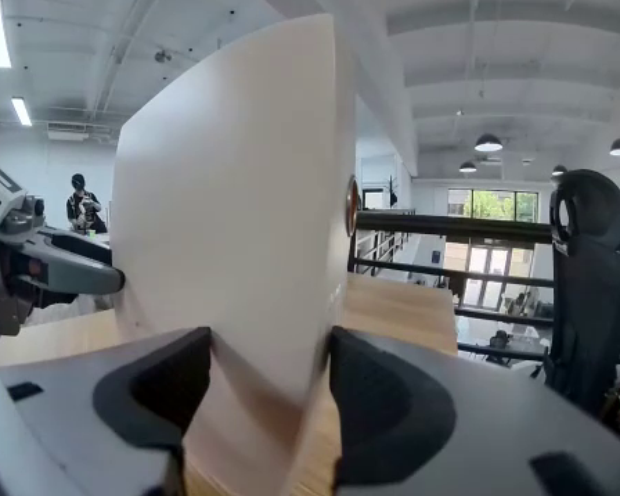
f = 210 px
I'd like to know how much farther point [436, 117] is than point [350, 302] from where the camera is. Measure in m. Approx. 3.792 m.
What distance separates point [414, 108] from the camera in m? Approx. 4.342 m.
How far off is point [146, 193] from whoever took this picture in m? Approx. 0.106 m.
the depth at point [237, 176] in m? Approx. 0.083 m.
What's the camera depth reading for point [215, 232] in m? Approx. 0.089 m.
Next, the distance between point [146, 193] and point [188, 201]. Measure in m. Approx. 0.047 m.
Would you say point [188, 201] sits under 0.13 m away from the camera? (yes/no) Yes.
